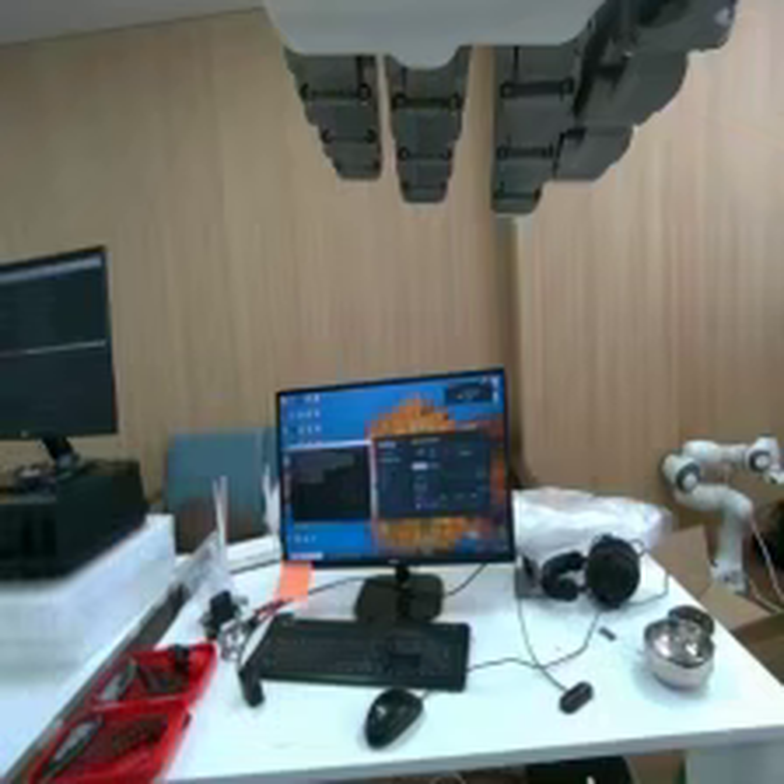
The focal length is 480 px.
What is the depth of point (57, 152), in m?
2.799
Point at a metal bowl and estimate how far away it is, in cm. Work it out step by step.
Pixel: (680, 649)
Edge pixels: (649, 652), (708, 652)
Apparent size = 708 - 649 = 59 px
Real size ≈ 9.4 cm
Depth = focal length * real size / apparent size = 480 * 9.4 / 59 = 76.5 cm
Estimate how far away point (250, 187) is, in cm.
275.8
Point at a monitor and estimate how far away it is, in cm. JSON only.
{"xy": [397, 470], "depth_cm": 111.5}
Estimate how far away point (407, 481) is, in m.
1.110
